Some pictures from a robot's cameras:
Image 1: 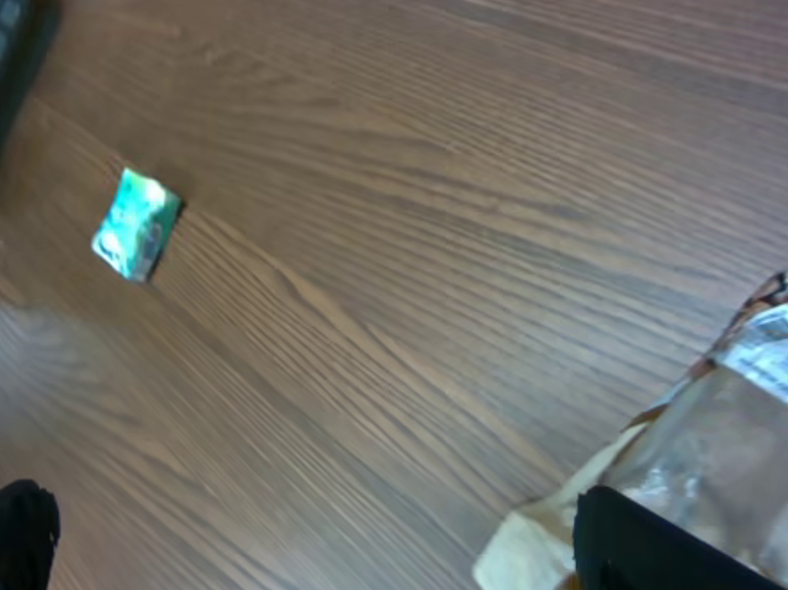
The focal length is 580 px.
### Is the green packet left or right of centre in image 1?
left

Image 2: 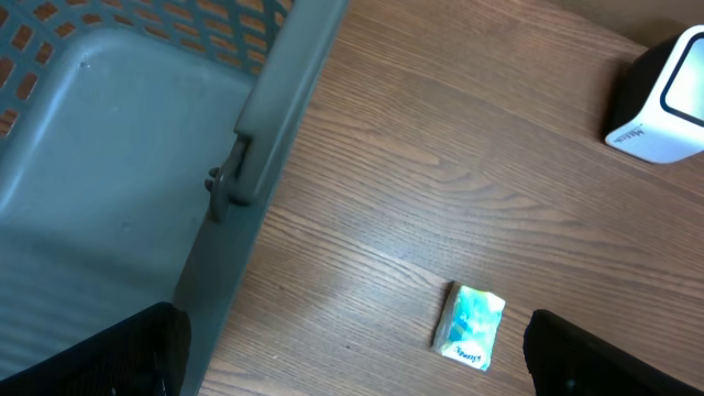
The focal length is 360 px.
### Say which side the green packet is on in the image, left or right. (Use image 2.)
right

